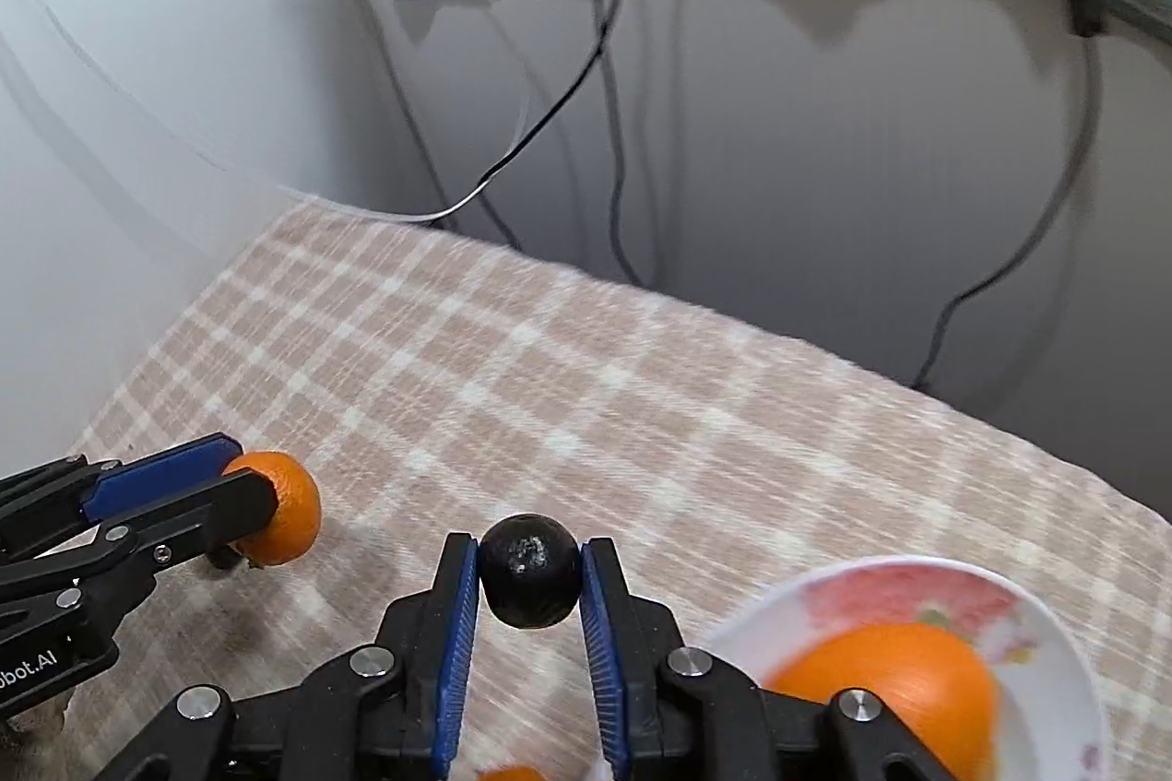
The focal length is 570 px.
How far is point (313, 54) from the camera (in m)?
0.370
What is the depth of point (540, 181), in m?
0.455
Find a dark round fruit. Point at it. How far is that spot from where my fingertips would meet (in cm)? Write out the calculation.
Where the fingertips would meet: pixel (527, 566), depth ≈ 12.9 cm
Dark round fruit: pixel (526, 558), depth ≈ 10.9 cm
Ahead = object depth - fingertip depth = 10.9 - 12.9 = -2.0 cm
Right of the fingertips ≈ 0.0 cm
Down from the fingertips ≈ -0.7 cm
Straight-line distance = √(ahead² + right² + down²) = √((-2.0)² + 0.0² + (-0.7)²) = 2.1 cm
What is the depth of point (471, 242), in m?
0.319
